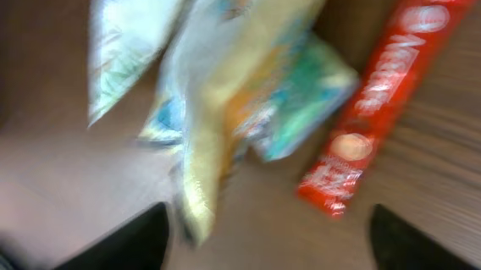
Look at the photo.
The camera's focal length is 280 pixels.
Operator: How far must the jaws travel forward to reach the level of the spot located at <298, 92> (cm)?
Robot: 8.9 cm
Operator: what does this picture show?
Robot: a blurry view of a red strip and some shiny, wrapper-like pieces on a brown surface, with dark gripper-like tips at the bottom.
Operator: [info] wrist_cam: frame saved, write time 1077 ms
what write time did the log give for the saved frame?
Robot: the log gives a write time of 1077 ms.
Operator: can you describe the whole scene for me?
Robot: it's a blurry close-up of a brown surface that looks like wood. a red strip with pale markings lies on the right, and some shiny, crumpled wrapper-like pieces in silvery, yellowish and greenish tones are near the middle and upper left. dark, out-of-focus shapes poke in along the bottom edge, probably the gripper's fingers.
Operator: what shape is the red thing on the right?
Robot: it's a long, narrow strip, roughly a thin rectangle.
